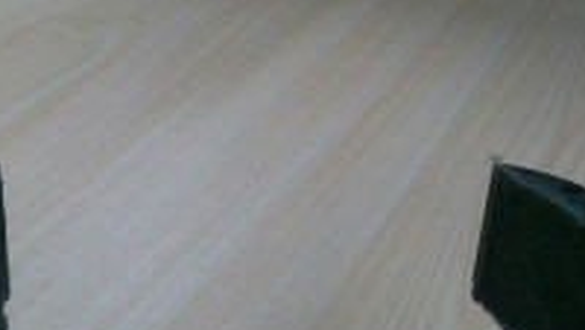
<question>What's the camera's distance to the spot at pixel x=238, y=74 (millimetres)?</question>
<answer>249 mm.</answer>
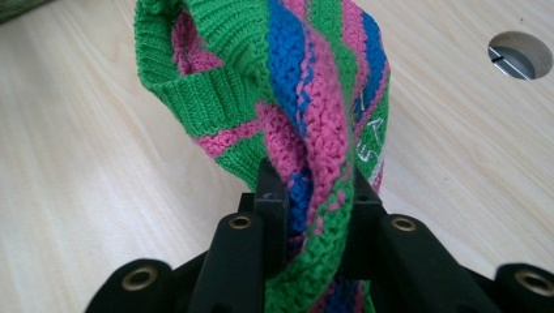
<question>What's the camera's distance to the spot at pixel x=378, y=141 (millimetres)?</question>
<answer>124 mm.</answer>
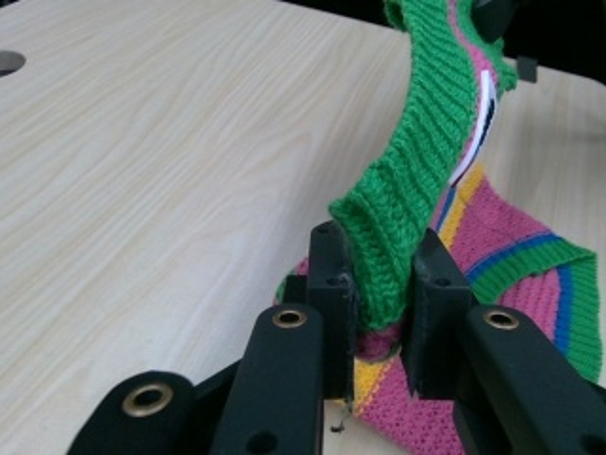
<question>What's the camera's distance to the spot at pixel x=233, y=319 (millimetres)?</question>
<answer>217 mm.</answer>
